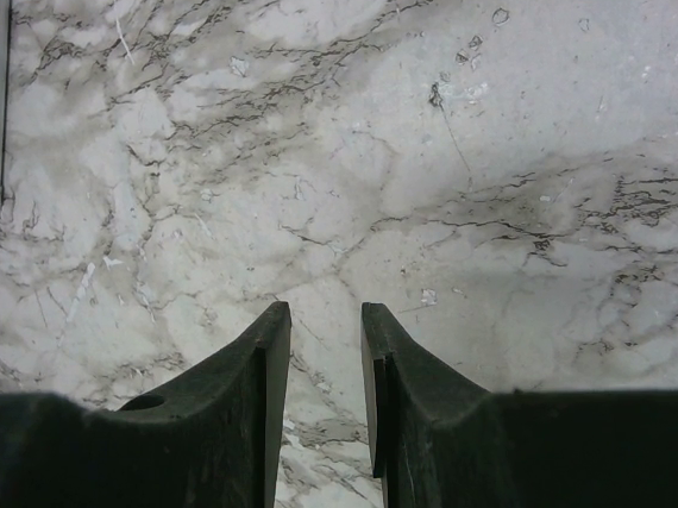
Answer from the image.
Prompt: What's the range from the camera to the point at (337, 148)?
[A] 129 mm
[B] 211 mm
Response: B

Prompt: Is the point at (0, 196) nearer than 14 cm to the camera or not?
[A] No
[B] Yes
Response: A

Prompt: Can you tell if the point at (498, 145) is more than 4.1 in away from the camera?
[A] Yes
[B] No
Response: A

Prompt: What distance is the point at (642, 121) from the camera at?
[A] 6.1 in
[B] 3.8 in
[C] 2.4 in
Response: A

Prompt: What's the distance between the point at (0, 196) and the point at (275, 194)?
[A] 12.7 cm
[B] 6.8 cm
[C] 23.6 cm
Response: C

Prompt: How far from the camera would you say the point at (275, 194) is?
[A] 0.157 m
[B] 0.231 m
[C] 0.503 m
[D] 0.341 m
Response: B

